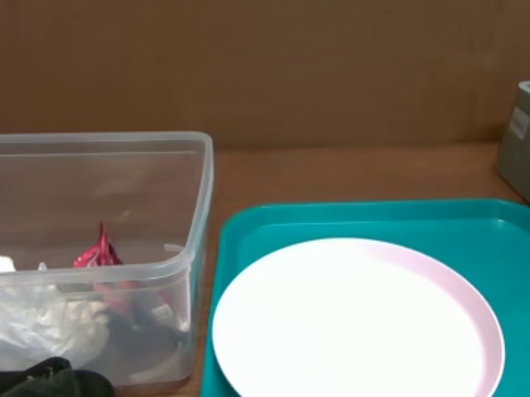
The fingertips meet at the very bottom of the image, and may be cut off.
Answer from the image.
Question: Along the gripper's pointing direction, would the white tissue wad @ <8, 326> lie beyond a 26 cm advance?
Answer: nope

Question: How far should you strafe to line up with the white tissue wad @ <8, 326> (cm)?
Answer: left 15.4 cm

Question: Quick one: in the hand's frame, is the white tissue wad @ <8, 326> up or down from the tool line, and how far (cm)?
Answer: down 8.7 cm

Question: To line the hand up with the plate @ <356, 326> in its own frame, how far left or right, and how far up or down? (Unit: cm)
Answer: right 3.3 cm / down 14.2 cm

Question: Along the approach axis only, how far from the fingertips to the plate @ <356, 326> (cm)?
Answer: 19.3 cm

